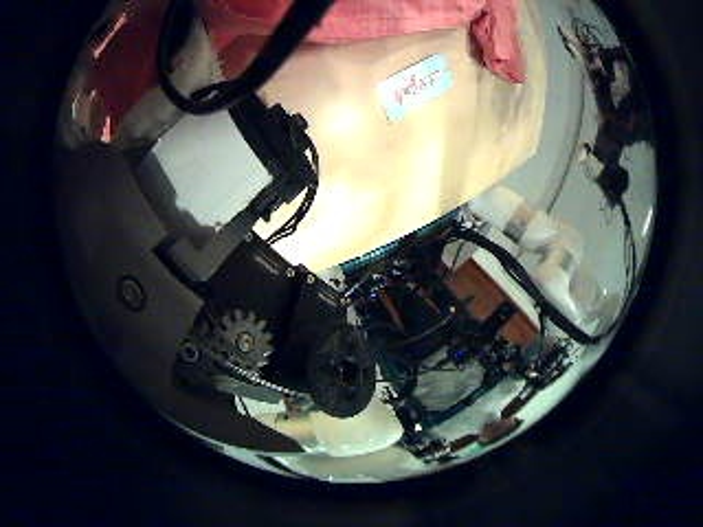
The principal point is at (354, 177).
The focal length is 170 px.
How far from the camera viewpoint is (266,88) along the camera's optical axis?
0.331ft

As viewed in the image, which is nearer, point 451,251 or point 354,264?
point 354,264

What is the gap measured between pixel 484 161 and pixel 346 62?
0.28m

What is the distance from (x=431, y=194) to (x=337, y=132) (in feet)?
0.55

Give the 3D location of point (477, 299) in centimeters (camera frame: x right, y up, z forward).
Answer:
(101.8, -100.3, 94.5)

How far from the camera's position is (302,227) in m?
0.17

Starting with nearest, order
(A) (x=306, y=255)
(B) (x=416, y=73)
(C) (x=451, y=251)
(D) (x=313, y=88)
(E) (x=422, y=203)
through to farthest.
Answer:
(D) (x=313, y=88)
(B) (x=416, y=73)
(A) (x=306, y=255)
(E) (x=422, y=203)
(C) (x=451, y=251)

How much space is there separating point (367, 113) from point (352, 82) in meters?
0.03

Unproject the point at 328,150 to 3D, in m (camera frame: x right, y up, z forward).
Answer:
(-0.022, 0.024, 0.141)

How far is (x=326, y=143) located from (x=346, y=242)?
0.13 meters

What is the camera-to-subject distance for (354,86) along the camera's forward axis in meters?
0.12

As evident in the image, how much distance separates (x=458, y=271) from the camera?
3.884 ft

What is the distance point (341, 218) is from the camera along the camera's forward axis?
7.21 inches

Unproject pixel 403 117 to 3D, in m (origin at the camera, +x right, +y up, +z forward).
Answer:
(0.048, 0.059, 0.152)

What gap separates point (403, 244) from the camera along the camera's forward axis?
0.35 m

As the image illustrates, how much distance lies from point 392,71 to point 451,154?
140 millimetres

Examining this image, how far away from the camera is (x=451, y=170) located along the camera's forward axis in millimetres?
219

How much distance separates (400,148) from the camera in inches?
6.62

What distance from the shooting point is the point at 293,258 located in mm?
185

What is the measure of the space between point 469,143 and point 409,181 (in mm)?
115

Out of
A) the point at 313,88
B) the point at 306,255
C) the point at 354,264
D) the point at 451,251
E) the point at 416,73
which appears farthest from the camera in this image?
the point at 451,251

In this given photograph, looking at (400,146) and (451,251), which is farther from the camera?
(451,251)
